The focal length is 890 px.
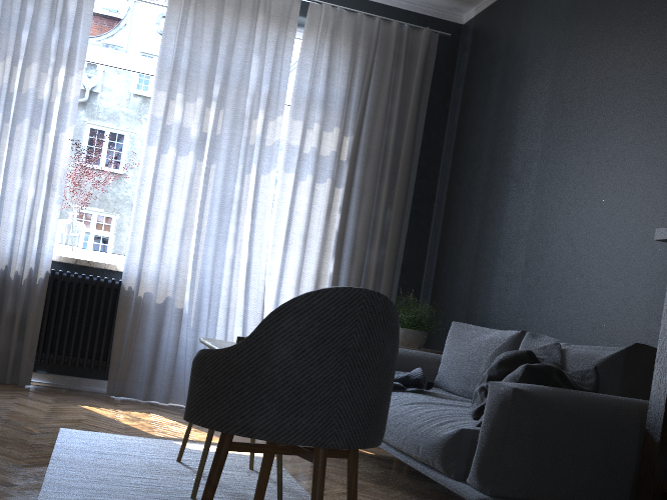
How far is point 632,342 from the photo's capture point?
3.72 m

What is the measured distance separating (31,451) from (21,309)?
2113 millimetres

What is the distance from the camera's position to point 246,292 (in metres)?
5.78

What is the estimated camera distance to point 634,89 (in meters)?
4.08

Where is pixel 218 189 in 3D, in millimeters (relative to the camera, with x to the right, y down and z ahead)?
(-745, -392, 5835)

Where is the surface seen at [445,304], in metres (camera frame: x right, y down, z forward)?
(0.74, 0.36, 5.86)

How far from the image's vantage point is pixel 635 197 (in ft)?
12.8

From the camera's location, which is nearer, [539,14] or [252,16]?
[539,14]

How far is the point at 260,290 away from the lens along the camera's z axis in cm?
585

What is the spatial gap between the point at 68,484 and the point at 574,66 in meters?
3.26

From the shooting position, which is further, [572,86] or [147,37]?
[147,37]

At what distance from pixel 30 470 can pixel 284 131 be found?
364cm

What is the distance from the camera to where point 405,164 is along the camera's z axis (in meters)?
6.11

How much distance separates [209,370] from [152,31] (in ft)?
13.7

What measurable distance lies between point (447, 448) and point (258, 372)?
0.95m

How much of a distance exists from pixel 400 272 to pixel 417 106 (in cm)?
115

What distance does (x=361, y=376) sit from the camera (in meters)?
2.48

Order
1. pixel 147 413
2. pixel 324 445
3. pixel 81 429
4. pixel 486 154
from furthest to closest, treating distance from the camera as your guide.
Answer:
pixel 486 154
pixel 147 413
pixel 81 429
pixel 324 445

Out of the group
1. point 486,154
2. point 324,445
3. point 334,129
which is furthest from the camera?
point 334,129

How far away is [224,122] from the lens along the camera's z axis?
5.86 metres

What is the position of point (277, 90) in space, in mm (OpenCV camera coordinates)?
(-364, -1046, 5920)

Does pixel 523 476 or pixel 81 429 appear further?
pixel 81 429

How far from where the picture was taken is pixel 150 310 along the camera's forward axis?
5.70m
